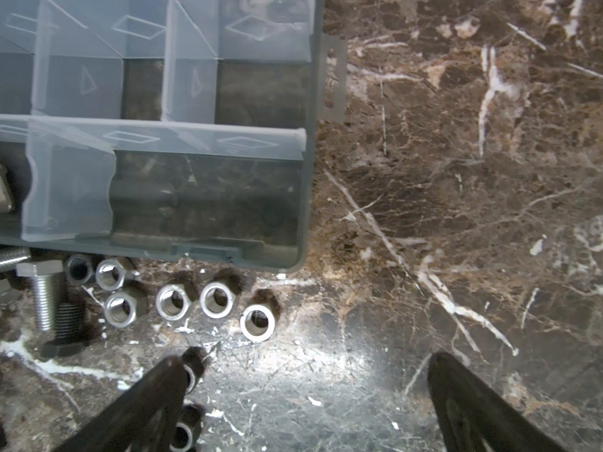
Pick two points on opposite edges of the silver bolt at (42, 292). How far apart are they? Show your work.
True span: about 4.8 cm
Edges: (38, 262), (48, 331)
Apparent span = sqrt((48 - 38)^2 + (331 - 262)^2) = 70 px
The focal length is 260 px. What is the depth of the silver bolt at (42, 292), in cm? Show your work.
Depth = focal length * true span / apparent span = 260 * 4.8 / 70 = 17.8 cm
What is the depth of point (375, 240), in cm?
17.9
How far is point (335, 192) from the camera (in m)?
0.181
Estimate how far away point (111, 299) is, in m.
0.180
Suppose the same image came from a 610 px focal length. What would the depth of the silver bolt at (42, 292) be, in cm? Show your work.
Depth = focal length * true span / apparent span = 610 * 4.8 / 70 = 41.8 cm
